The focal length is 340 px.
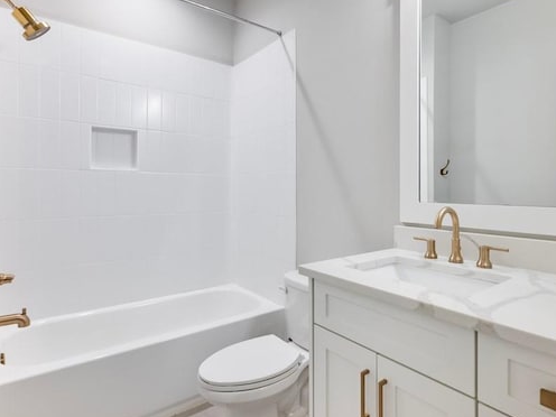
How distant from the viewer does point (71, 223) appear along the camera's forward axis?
216 centimetres

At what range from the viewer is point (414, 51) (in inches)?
52.0

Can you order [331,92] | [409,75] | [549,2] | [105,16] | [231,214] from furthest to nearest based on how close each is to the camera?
[231,214] > [105,16] > [331,92] > [409,75] > [549,2]

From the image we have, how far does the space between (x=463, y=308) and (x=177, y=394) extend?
168cm

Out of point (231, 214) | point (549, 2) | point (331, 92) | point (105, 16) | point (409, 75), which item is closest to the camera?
point (549, 2)

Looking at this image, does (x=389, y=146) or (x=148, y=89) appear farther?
(x=148, y=89)

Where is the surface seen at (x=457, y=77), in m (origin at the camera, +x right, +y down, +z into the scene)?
(0.69, -0.50, 1.22)

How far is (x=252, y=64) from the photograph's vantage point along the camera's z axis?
244 centimetres

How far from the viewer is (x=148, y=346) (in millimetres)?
1798

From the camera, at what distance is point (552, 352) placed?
22.0 inches

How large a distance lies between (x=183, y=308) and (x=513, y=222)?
7.00 feet

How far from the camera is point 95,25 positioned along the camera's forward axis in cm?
216

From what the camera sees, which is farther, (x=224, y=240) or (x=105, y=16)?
(x=224, y=240)

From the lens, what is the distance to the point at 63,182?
83.6 inches

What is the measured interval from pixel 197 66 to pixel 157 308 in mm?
1751

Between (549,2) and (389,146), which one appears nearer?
(549,2)

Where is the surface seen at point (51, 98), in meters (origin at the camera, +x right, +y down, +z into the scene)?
(-1.32, -0.65, 2.05)

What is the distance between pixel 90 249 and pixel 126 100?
3.23 feet

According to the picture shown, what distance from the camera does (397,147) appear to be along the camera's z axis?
144 cm

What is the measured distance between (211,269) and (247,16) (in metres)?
1.95

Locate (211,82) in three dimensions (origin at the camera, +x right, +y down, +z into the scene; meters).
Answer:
(-0.51, -0.97, 2.59)

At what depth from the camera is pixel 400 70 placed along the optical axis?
4.50ft

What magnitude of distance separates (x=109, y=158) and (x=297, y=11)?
1517 millimetres
